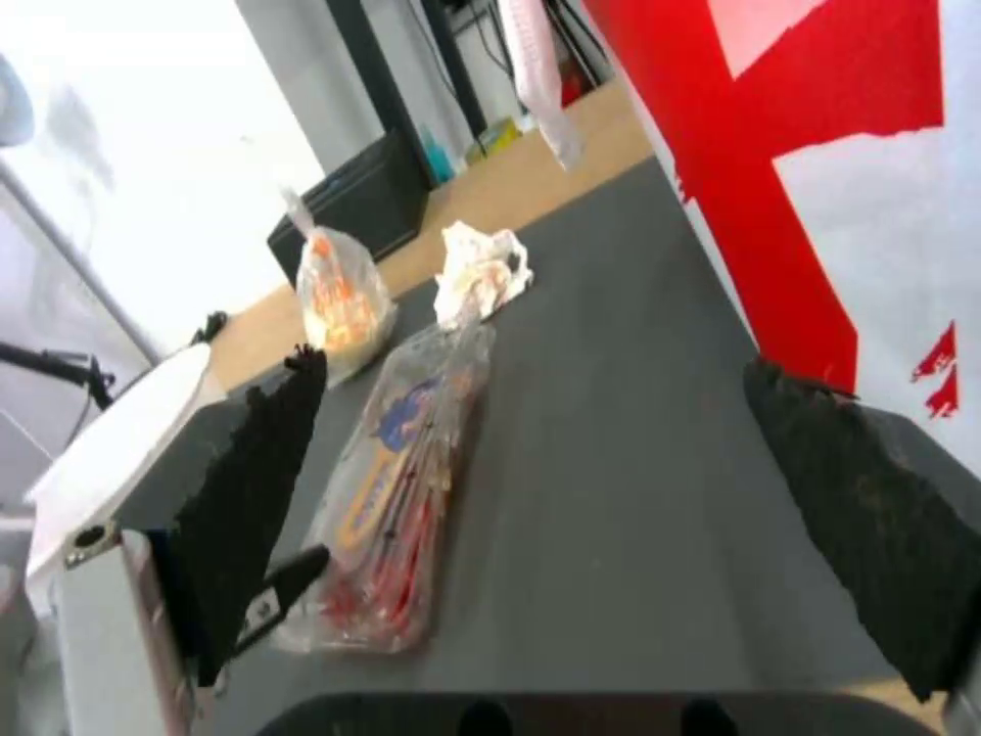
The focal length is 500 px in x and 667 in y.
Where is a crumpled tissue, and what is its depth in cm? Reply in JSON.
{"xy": [478, 270], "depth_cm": 45.9}
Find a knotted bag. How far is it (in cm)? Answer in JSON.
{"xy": [337, 297], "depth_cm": 49.6}
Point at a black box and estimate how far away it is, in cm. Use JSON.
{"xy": [358, 205], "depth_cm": 68.9}
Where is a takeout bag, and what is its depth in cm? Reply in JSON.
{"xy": [797, 153], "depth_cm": 14.1}
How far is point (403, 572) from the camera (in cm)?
28.5
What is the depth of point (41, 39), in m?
0.797
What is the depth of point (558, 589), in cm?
25.7
